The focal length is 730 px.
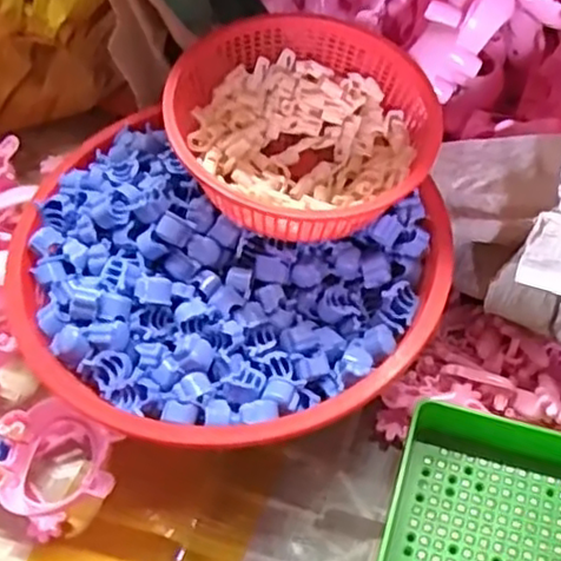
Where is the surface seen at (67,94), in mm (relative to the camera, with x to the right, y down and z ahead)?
(-153, -134, 535)

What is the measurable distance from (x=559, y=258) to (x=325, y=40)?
0.588ft

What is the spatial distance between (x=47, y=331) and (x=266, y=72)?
0.184 meters

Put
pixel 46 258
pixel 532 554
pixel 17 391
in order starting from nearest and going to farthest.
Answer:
pixel 532 554 < pixel 46 258 < pixel 17 391

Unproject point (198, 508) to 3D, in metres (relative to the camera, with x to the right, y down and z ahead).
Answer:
(-0.043, 0.119, 0.385)

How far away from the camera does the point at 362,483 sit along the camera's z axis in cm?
38.8

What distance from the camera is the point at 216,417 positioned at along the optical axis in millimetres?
344

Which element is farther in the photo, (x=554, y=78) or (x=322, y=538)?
(x=554, y=78)

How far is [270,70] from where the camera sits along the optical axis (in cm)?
41.0

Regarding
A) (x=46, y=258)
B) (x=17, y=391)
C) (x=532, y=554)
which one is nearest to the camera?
(x=532, y=554)

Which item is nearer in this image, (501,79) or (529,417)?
(529,417)

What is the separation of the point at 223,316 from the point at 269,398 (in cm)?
4.9

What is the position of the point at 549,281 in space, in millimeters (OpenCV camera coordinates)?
(129, 0, 344)

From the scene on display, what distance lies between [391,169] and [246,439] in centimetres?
15.7

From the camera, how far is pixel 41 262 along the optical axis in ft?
1.257

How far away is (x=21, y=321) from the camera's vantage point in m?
0.362

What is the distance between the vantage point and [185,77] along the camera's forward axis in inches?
14.97

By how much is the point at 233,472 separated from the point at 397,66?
23.8 centimetres

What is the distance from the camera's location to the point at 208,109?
0.396 metres

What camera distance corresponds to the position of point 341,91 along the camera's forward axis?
405mm

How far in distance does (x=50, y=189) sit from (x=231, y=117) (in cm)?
11.0

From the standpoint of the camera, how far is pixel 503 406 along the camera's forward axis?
388mm
